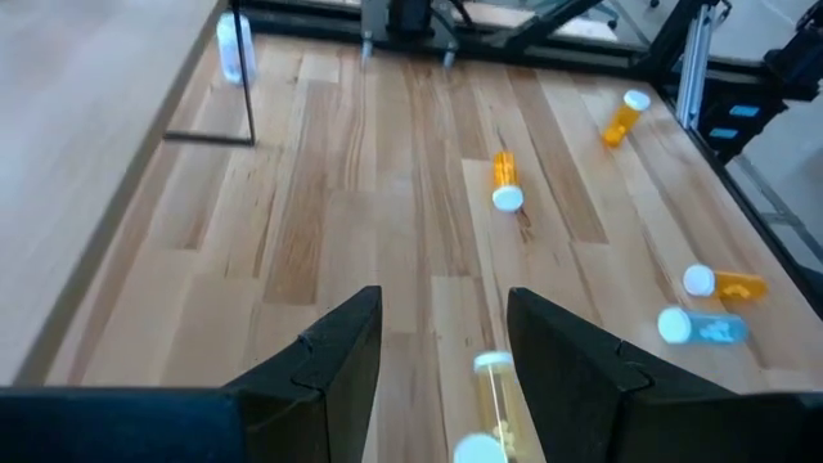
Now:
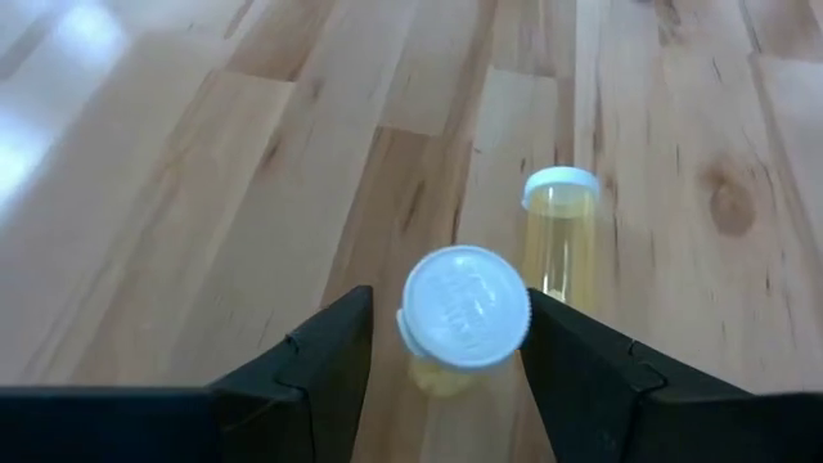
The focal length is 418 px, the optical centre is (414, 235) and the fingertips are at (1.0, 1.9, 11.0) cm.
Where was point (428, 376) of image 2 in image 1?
out of view
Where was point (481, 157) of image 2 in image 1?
[442, 341]
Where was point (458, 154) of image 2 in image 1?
[429, 342]
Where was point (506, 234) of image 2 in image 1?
[469, 394]
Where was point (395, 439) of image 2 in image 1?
out of view
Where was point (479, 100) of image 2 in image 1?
[431, 301]
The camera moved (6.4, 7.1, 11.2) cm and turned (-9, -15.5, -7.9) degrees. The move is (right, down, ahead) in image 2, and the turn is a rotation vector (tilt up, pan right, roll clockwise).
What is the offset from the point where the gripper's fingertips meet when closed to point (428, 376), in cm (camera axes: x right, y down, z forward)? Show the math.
Match in image 1: out of view, so can't triangulate
Depth by eye ≈ 13.6 cm
Right of the camera = (x - centre x) · depth / focal length = (428 - 414) · 13.6 / 418 = 0.5 cm
Down from the camera = (y - centre y) · depth / focal length = (376 - 235) · 13.6 / 418 = 4.6 cm
From the fingertips = (right, down, depth) - fingertips = (0.5, 4.6, 13.6) - (1.0, 1.9, 11.0) = (-0.5, 2.7, 2.6) cm
Between the fingers? no
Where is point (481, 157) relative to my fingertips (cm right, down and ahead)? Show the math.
Match in image 1: (442, 341)
Lens distortion: small
With the camera's turn undone = (442, 341) rotated by (9, 15.5, 7.9) degrees = (547, 288)
Shift in y = 288 - 157 = 131 px
Pixels from centre = 288 - 235 = 53 px
Depth = (focal length · move down - pixels from centre · move ahead) / shift = (418 · 7.1 - 53 · 11.2) / 131 = (2967.8 - 593.6) / 131 = 2374.2 / 131 = 18.1 cm
Right of the camera = (x - centre x) · depth / focal length = (481 - 414) · 18.1 / 418 = 2.9 cm
Down from the camera = (y - centre y) · depth / focal length = (157 - 235) · 18.1 / 418 = -3.4 cm
From the fingertips = (right, down, depth) - fingertips = (2.9, -3.4, 18.1) - (1.0, 1.9, 11.0) = (1.9, -5.3, 7.1) cm
Between the fingers? no
